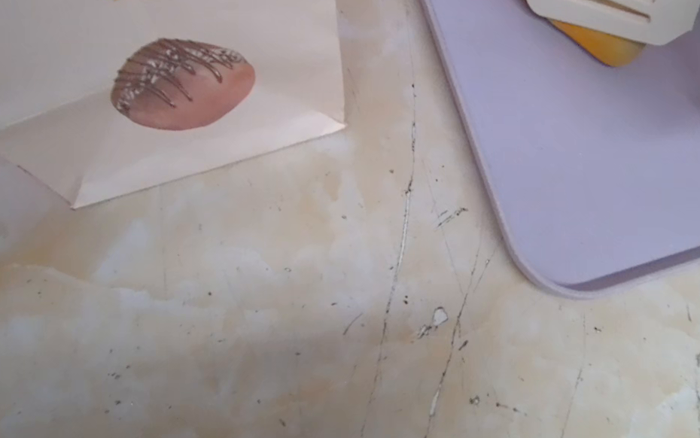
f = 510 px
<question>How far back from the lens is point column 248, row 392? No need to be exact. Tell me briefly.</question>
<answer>Relative to the camera, point column 248, row 392 sits at a depth of 20 centimetres.</answer>
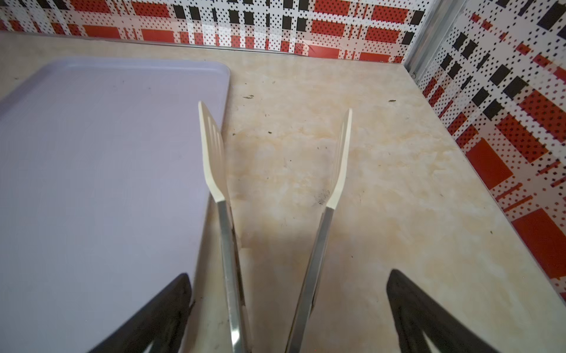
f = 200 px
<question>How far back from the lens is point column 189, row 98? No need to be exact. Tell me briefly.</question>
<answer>Relative to the camera, point column 189, row 98 sits at a depth of 28 centimetres.</answer>
